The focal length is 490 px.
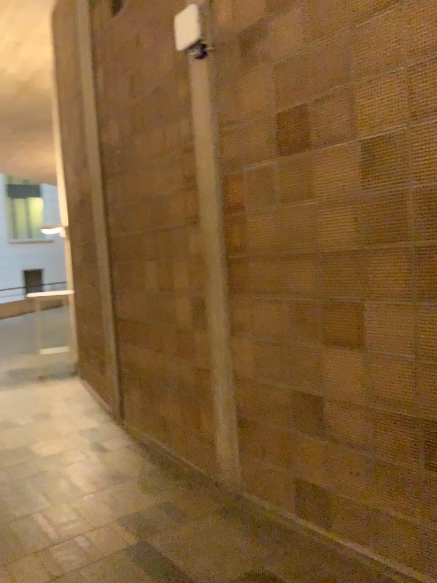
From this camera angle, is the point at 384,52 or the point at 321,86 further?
the point at 321,86

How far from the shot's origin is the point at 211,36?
116 inches

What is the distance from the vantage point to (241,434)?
121 inches

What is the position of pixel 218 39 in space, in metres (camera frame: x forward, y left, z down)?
(2.90, 0.01, -1.48)

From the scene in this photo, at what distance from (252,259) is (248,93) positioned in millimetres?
933

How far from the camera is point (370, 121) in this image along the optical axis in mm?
2205

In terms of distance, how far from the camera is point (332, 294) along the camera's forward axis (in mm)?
2455

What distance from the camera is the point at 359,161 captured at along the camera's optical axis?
7.45 feet

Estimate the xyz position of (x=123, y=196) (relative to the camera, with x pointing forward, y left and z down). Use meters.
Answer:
(4.21, 0.83, -0.81)

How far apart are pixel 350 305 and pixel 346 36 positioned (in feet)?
4.10

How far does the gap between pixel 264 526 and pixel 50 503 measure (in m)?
1.45

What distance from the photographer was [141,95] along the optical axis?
3.75 m

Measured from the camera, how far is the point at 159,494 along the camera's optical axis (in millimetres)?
3285

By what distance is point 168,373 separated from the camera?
3785 millimetres

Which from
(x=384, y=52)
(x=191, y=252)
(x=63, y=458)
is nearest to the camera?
(x=384, y=52)

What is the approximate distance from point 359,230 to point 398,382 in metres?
0.72

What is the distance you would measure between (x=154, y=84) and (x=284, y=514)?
299 cm

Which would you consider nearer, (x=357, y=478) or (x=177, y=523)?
(x=357, y=478)

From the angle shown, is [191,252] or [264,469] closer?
[264,469]

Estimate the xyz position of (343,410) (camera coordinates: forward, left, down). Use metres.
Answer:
(2.47, -0.62, 0.60)

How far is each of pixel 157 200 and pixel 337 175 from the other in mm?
1681

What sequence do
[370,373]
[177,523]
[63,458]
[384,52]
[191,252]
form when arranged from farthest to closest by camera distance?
1. [63,458]
2. [191,252]
3. [177,523]
4. [370,373]
5. [384,52]

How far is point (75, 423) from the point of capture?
4844 millimetres
